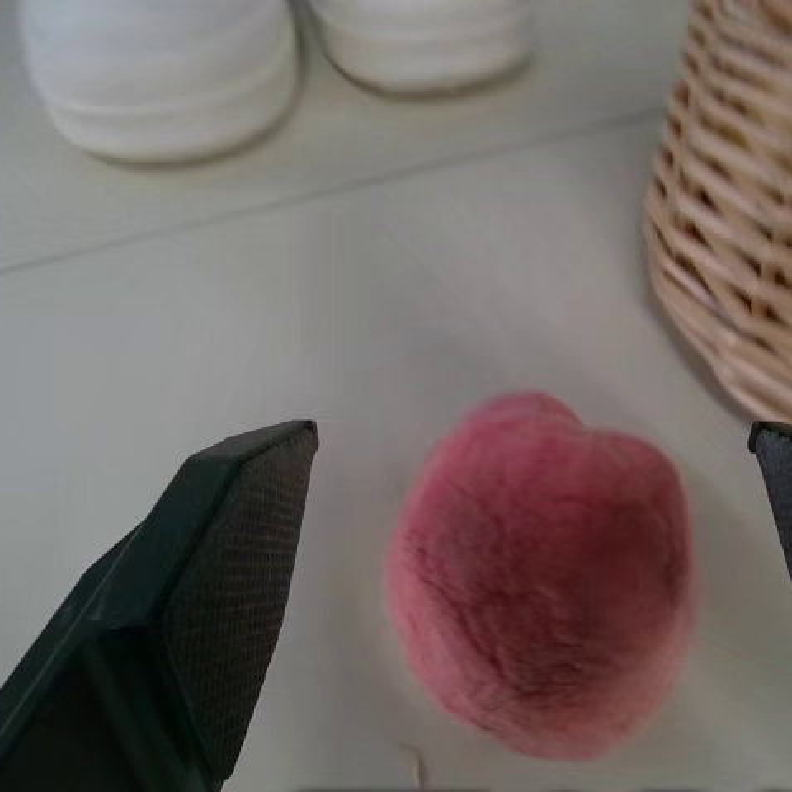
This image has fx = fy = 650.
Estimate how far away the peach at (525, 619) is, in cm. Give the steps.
Actual span ≈ 5.9 cm
Edge pixels: (475, 726), (615, 431)
Span in the image = √((615 - 475)² + (726 - 431)²) = 327 px
Depth = focal length × actual span / span in the image = 650 × 5.9 / 327 = 11.7 cm
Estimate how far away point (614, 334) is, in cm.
20.1
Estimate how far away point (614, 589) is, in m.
0.107
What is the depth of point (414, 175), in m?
0.257
